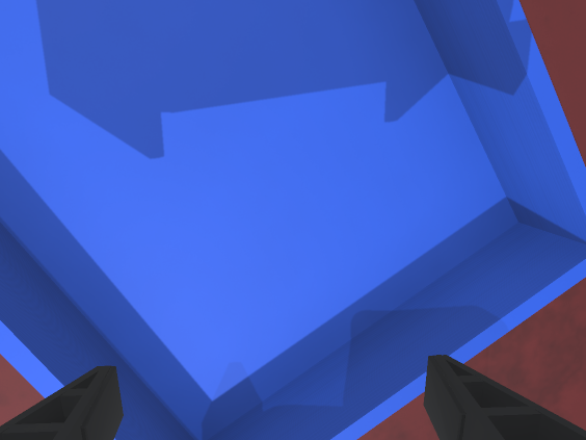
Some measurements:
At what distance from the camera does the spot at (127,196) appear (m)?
0.194m
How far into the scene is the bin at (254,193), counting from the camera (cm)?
20.6cm
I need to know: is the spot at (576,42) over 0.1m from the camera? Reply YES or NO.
YES
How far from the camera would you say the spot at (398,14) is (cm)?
20.3cm
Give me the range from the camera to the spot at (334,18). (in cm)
19.7cm
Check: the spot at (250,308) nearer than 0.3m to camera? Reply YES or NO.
YES
